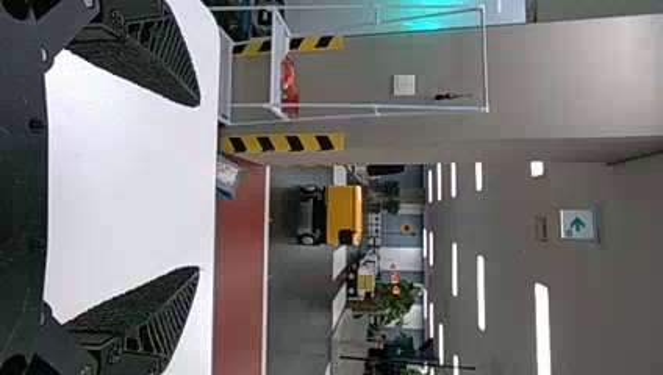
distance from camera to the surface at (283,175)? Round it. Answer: Roughly 3.6 m.
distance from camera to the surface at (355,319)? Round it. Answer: Roughly 8.9 m.
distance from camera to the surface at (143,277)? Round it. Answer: Roughly 0.4 m.
